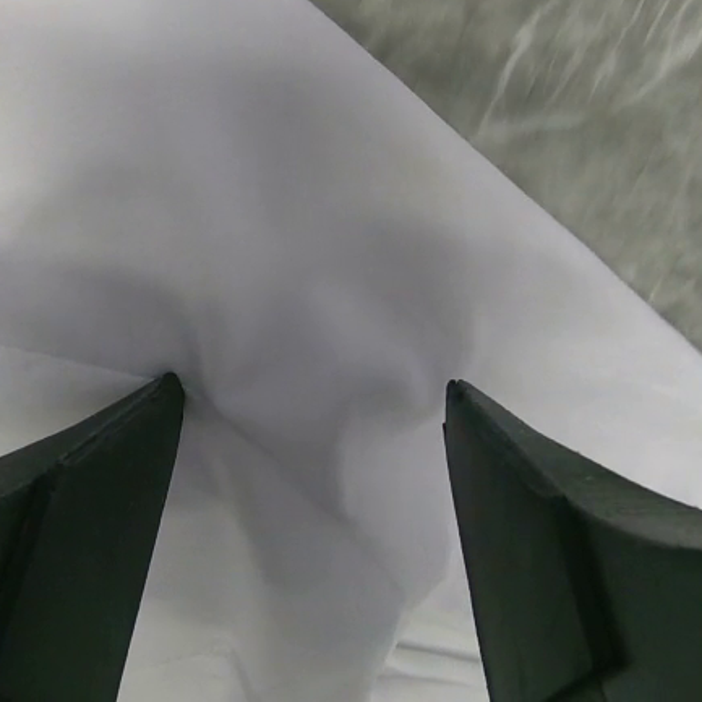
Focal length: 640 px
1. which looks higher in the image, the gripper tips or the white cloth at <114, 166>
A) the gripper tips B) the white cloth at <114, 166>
B
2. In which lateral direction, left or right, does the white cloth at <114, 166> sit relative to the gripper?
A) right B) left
B
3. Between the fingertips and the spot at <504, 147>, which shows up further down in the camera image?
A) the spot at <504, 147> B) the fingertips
B
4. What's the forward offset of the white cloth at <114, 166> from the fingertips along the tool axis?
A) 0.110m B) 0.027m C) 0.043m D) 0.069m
B
